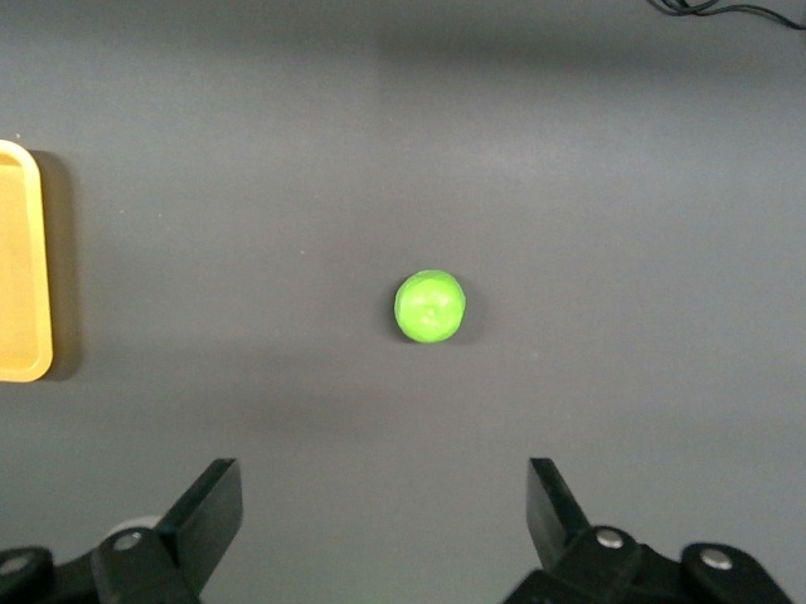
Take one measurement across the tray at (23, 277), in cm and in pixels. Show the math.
Physical size ≈ 25.5 cm
Edges: (27, 150), (27, 381)
Size in pixels = 381 - 150 = 231 px
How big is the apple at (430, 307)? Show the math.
Physical size ≈ 7.5 cm
Edges: (430, 269), (430, 342)
Size in pixels = 342 - 269 = 73 px
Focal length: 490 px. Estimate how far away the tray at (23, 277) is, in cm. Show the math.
Depth = focal length * physical size / size in pixels = 490 * 25.5 / 231 = 54.1 cm
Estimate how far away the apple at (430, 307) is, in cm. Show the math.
Depth = focal length * physical size / size in pixels = 490 * 7.5 / 73 = 50.3 cm
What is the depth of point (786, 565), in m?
0.608
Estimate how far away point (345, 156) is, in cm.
53.1
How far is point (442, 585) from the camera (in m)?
0.618
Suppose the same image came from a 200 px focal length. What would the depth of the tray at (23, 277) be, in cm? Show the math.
Depth = focal length * physical size / size in pixels = 200 * 25.5 / 231 = 22.1 cm
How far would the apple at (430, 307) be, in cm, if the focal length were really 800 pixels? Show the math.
Depth = focal length * physical size / size in pixels = 800 * 7.5 / 73 = 82.2 cm
